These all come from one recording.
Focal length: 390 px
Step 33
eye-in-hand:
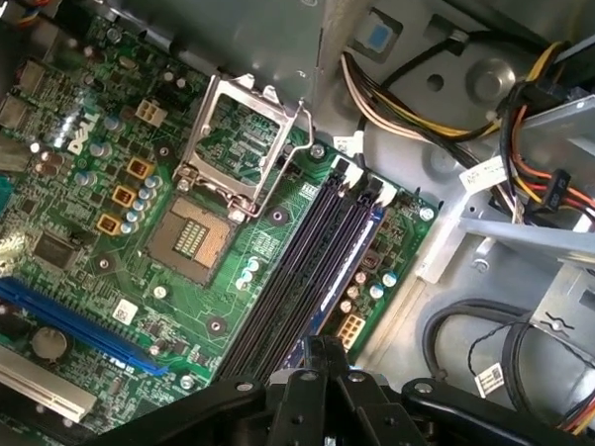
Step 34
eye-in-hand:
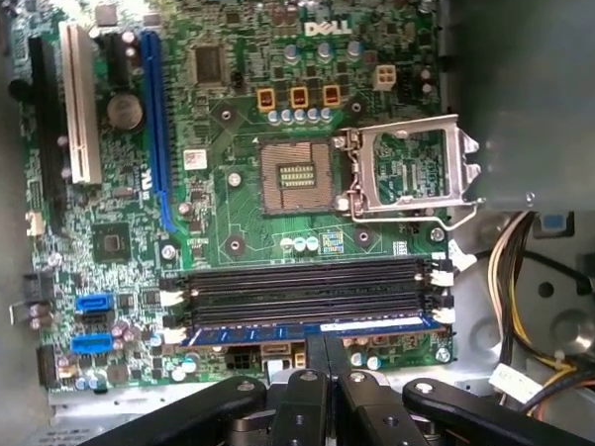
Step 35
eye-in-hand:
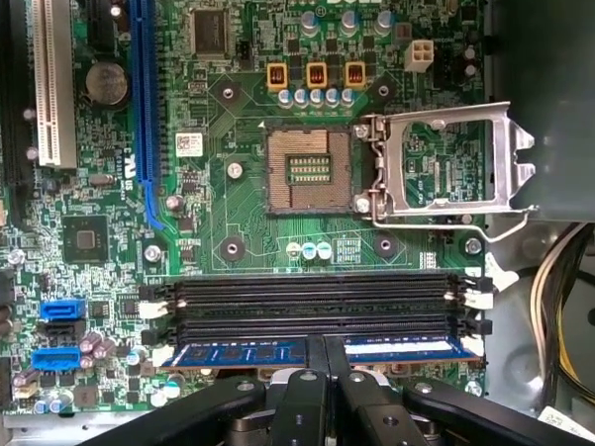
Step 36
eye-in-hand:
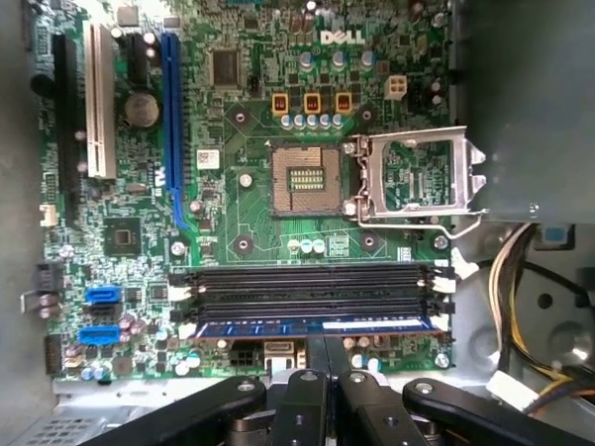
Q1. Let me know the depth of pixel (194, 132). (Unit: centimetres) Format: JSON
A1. {"answer_cm": 23.0}

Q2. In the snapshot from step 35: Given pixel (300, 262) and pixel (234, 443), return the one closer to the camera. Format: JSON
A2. {"answer": "pixel (234, 443)"}

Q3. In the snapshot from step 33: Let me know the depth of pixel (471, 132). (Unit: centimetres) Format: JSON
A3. {"answer_cm": 21.4}

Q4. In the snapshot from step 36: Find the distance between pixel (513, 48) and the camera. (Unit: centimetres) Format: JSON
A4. {"answer_cm": 18.0}

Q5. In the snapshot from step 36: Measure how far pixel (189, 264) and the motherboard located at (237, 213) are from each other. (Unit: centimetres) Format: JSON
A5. {"answer_cm": 4.2}

